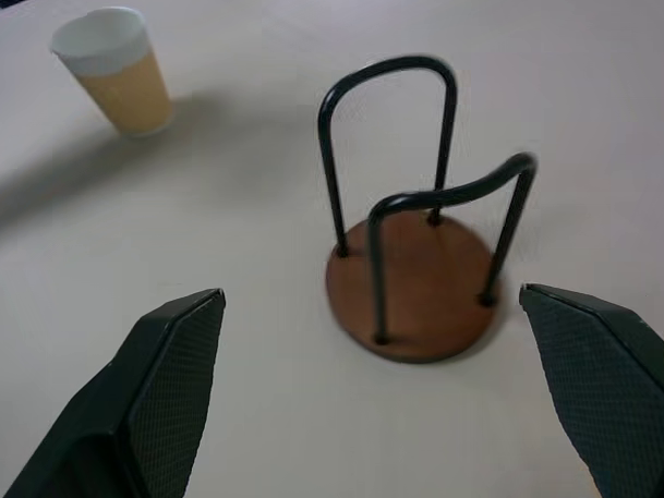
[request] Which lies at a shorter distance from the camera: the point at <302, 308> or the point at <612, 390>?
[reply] point at <612, 390>
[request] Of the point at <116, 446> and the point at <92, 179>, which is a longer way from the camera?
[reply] point at <92, 179>
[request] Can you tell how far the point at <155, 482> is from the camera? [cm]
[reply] 6.4
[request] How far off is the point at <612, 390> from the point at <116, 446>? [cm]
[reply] 7.7
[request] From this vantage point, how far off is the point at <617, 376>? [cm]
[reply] 7.0
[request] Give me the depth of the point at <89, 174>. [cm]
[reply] 35.1
